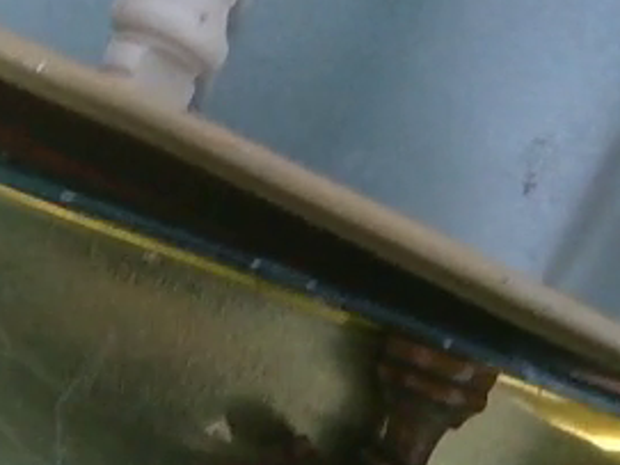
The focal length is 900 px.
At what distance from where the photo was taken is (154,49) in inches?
4.76

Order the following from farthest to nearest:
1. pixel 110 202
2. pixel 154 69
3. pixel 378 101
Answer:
1. pixel 378 101
2. pixel 154 69
3. pixel 110 202

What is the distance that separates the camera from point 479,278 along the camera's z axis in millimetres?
88

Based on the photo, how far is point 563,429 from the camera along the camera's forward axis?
144mm

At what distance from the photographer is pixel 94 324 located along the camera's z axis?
13.1 centimetres

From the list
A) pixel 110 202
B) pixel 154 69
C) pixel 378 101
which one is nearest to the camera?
pixel 110 202

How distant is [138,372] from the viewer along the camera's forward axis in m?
0.13

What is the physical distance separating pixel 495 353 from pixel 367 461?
1.82 inches

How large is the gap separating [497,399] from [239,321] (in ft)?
0.14

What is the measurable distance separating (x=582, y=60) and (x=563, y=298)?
6.9cm

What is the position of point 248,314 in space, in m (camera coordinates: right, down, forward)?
(-0.010, 0.013, 0.136)

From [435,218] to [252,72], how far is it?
0.117 ft

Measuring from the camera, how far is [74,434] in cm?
13.0

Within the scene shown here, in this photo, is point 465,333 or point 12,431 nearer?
point 465,333

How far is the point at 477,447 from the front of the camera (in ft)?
0.46

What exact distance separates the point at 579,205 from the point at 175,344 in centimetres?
6.6

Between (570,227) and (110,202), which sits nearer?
(110,202)

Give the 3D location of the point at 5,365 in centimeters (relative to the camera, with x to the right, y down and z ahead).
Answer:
(-4.5, 2.0, 12.8)

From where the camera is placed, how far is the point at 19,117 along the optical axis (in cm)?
12.8

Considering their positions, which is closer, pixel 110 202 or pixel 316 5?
pixel 110 202

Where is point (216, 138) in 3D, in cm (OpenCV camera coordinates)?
(-0.9, -0.8, 8.4)

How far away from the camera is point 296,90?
0.460ft

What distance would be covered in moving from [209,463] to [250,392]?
0.042 ft
